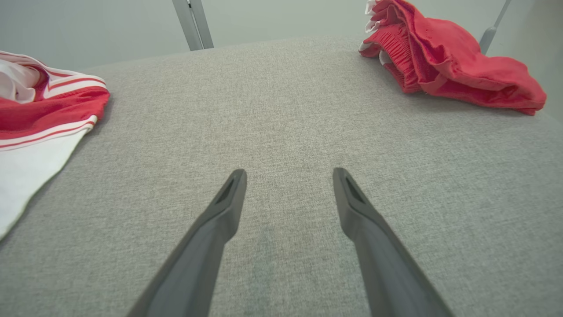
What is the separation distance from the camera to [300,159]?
16.7 cm

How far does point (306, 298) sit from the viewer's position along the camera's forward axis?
0.369ft

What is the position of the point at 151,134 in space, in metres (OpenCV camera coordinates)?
(-0.116, -0.021, 0.194)

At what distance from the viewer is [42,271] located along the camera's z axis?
125 millimetres

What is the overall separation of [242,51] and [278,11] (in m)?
0.363

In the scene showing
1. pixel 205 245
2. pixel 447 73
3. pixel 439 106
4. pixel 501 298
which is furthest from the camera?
pixel 439 106

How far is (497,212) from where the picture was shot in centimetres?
13.5

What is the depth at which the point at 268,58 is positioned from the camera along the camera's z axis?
286 millimetres

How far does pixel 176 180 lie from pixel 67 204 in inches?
3.28

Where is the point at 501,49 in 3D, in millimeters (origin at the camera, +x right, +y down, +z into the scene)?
(823, -404, 750)

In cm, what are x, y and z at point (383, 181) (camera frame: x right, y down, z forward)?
(7.3, 1.7, 15.2)

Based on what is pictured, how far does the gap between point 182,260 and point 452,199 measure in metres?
0.164

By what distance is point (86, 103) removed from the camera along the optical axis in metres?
0.206

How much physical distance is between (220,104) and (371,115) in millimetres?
145

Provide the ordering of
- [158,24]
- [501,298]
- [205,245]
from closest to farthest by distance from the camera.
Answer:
1. [205,245]
2. [501,298]
3. [158,24]

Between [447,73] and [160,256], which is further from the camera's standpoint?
[447,73]

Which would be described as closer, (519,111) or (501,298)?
(501,298)

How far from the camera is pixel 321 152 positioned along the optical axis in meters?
0.170

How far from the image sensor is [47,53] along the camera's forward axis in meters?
0.541

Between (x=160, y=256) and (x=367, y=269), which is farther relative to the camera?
(x=160, y=256)

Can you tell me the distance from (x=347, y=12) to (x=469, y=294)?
0.689 metres

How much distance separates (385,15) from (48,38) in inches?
30.76

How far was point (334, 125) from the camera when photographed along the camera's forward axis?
0.622 feet
